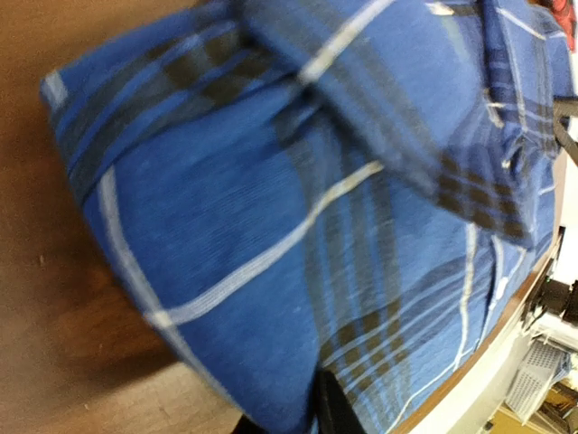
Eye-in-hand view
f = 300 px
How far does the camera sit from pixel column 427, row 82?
Around 8.7 centimetres.
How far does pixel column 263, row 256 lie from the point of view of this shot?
Around 7.6 centimetres.
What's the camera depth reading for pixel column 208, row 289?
Around 7.0 centimetres.
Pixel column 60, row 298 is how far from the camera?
Around 7.1 centimetres.
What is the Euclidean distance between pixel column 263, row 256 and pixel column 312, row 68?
Around 5.0 centimetres.
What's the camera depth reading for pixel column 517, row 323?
Around 41.9 centimetres.
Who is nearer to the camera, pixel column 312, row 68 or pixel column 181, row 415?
Pixel column 312, row 68.
